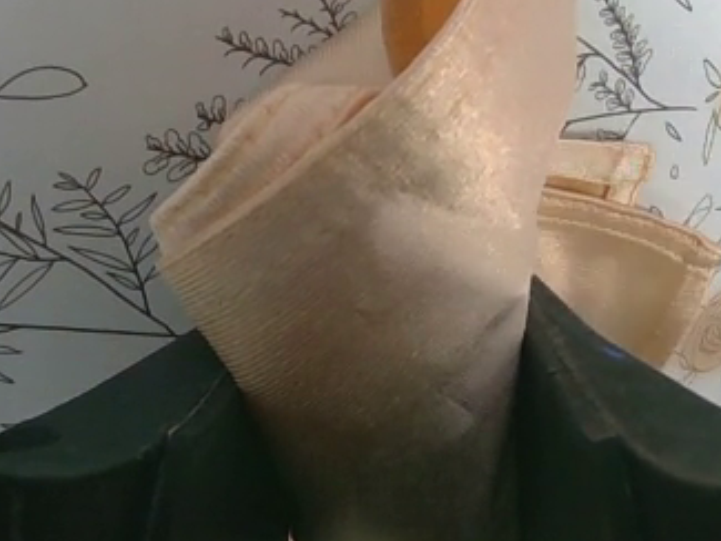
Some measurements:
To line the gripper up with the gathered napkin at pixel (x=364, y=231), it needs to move 0.3 centimeters to the left.
